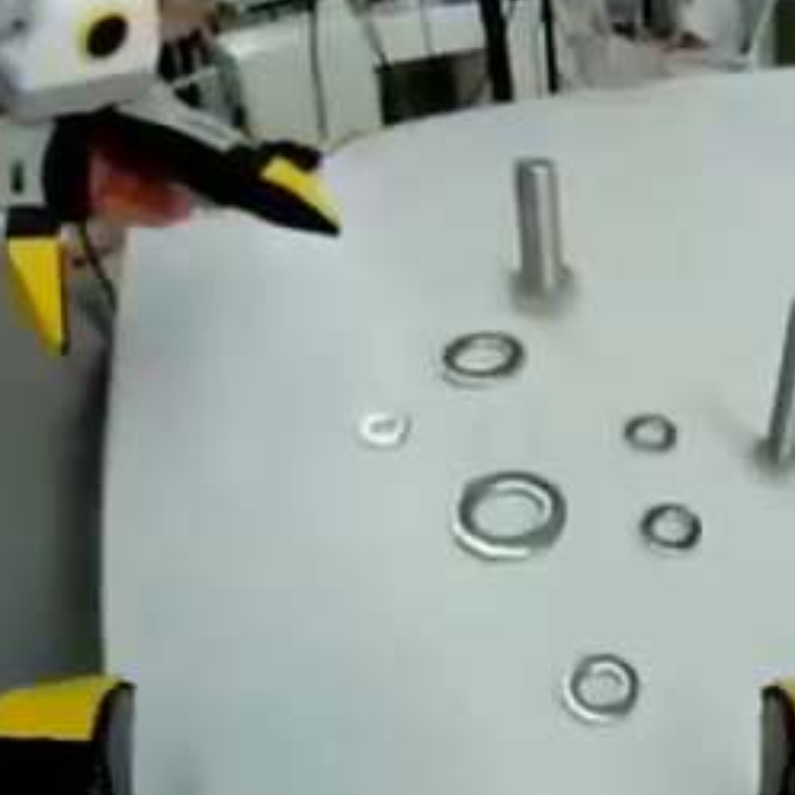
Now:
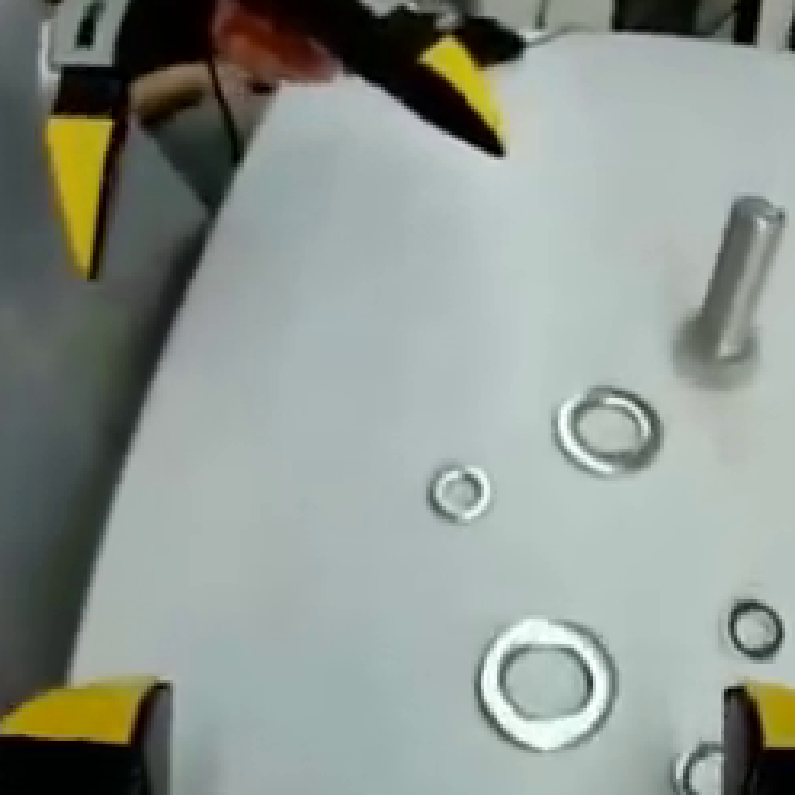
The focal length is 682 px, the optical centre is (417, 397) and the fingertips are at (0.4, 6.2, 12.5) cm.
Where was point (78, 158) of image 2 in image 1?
[40, 266]
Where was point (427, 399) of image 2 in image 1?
[333, 386]
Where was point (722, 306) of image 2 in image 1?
[536, 252]
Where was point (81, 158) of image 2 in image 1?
[42, 266]
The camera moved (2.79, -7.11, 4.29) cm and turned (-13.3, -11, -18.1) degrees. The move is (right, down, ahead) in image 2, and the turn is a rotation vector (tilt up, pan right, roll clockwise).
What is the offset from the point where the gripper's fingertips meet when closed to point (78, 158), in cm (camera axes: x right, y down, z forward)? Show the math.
Same point in image 1: (40, 266)
Lens distortion: too large to triangulate
Depth by eye ~ 16.6 cm
Right of the camera ~ -9.5 cm
Down from the camera ~ -6.7 cm
From the fingertips = (right, down, depth) - fingertips = (-9.5, -6.7, 16.6) - (0.4, 6.2, 12.5) = (-9.9, -12.9, 4.1) cm
Between the fingers? no
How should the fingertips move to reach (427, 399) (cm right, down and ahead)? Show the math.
Same point in image 1: (333, 386)
Lens distortion: small
Without the rotation = (333, 386) rotated by (13.3, 11, 18.1) degrees = (496, 221)
Shift in y = 221 - 399 = -178 px
Pixels from centre = 221 - 397 = -176 px
Depth = (focal length * move down - pixels from centre * move ahead) / shift = (682 * (-7.11) - (-176) * 4.29) / (-178) = (-4849.02 - (-755.04)) / (-178) = -4093.98 / (-178) = 23.0 cm
Right of the camera = (x - centre x) * depth / focal length = (427 - 417) * 23.0 / 682 = 0.3 cm
Down from the camera = (y - centre y) * depth / focal length = (399 - 397) * 23.0 / 682 = 0.1 cm
From the fingertips = (right, down, depth) - fingertips = (0.3, 0.1, 23.0) - (0.4, 6.2, 12.5) = (-0.1, -6.1, 10.5) cm
Between the fingers? no
